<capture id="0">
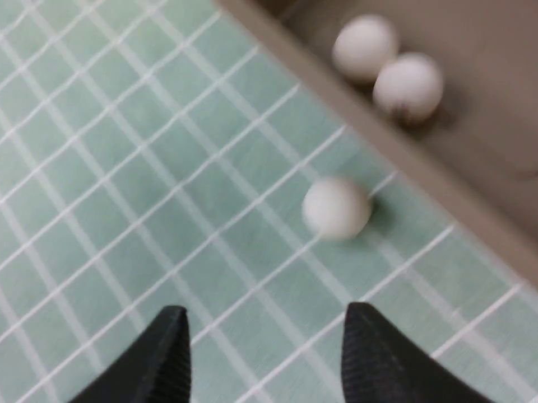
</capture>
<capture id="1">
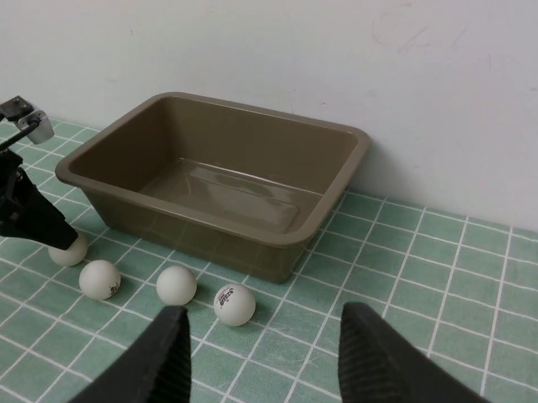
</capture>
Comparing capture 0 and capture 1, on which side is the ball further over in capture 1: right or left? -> left
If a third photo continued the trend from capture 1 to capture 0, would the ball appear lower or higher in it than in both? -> higher
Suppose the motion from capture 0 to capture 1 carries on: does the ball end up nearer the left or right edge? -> left
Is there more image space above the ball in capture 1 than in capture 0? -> yes
